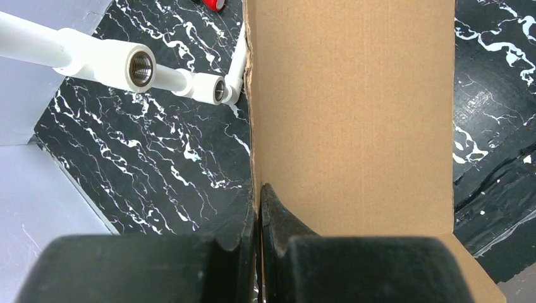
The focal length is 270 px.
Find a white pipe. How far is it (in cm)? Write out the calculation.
Pixel: (30, 41)
Opposite edges: (29, 61), (38, 25)
Size in pixels = sqrt((38 - 29)^2 + (61 - 25)^2) = 37 px
Real size ≈ 2.4 cm
Distance = focal length * real size / size in pixels = 270 * 2.4 / 37 = 17.5 cm
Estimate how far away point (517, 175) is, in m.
0.398
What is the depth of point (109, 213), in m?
0.606
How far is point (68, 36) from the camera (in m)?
0.189
